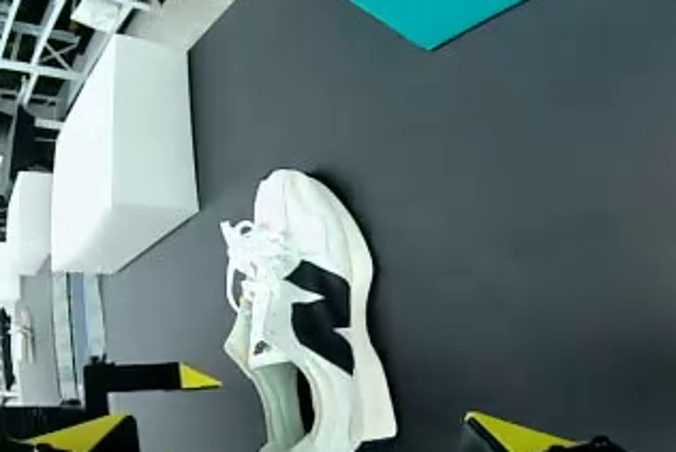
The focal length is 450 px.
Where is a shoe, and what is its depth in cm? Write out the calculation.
Pixel: (304, 264)
Edges: (235, 329), (364, 310)
Span in pixels = sqrt((364 - 235)^2 + (329 - 310)^2) = 130 px
Real span: about 11.7 cm
Depth = focal length * real span / span in pixels = 450 * 11.7 / 130 = 40.5 cm
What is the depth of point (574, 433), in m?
0.268
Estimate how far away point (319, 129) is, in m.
0.474
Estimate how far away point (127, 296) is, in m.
0.852
